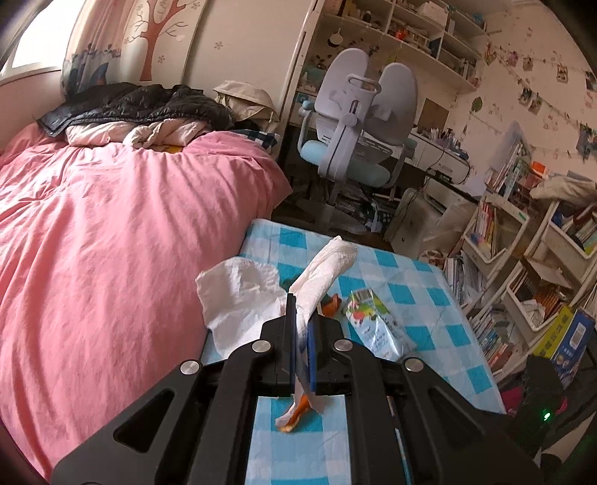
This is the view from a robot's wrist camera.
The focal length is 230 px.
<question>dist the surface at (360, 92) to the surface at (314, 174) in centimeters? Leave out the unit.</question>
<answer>101.2</answer>
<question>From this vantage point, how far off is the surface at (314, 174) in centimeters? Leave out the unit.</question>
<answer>159.5</answer>
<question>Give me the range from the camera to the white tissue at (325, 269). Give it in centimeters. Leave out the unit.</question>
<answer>12.9</answer>
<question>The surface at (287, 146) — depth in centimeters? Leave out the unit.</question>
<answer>134.9</answer>
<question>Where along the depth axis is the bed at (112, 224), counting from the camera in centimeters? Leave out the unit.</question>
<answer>27.2</answer>
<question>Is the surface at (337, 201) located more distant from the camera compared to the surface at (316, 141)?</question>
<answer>yes</answer>
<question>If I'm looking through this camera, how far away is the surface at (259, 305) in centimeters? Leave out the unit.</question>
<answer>29.6</answer>
